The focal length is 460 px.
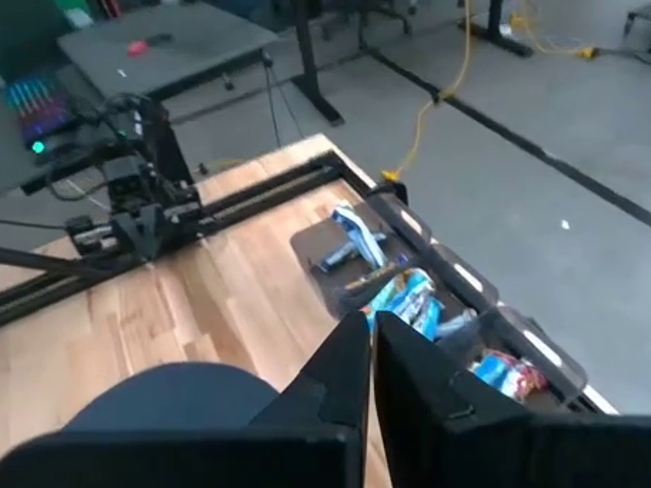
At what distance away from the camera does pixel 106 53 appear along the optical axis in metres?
1.267

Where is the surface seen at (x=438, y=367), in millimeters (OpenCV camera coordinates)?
(18, 20, 74)

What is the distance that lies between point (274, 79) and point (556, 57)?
6.147ft

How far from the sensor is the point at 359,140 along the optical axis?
8.528 ft

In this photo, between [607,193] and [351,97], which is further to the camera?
[351,97]

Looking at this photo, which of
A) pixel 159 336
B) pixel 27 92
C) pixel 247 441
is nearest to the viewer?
pixel 247 441

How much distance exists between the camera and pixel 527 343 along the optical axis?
56.1 cm

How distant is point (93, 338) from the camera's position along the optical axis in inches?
29.55

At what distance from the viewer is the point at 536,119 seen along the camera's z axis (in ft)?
8.187

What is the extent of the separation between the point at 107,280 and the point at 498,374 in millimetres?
683

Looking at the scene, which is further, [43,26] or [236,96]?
[236,96]

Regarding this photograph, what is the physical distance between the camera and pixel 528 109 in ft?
8.447

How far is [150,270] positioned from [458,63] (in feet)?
9.272

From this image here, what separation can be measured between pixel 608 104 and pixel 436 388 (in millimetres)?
2964

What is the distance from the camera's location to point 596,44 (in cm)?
296.6

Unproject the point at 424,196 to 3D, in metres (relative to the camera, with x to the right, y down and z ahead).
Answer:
(0.468, -0.225, 2.188)

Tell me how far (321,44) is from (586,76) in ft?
6.090

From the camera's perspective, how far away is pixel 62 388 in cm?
69.2

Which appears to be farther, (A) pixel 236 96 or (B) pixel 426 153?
(A) pixel 236 96

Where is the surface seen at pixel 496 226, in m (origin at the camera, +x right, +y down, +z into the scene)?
(0.728, -0.076, 1.972)

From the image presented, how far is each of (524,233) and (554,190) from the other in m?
0.323

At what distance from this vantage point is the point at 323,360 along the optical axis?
0.255 ft

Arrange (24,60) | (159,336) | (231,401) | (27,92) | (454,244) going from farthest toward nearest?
(24,60) → (454,244) → (27,92) → (159,336) → (231,401)
